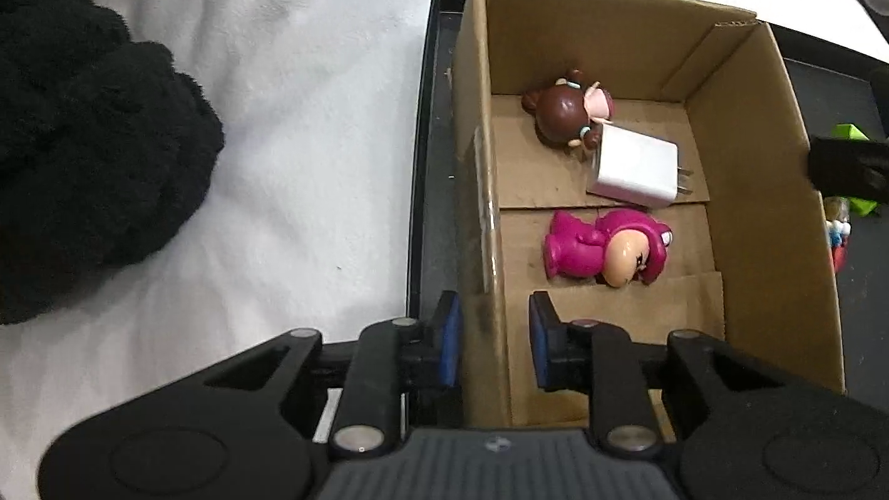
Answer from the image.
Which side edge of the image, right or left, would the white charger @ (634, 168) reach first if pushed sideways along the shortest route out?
right
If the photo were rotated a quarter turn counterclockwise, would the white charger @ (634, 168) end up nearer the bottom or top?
top
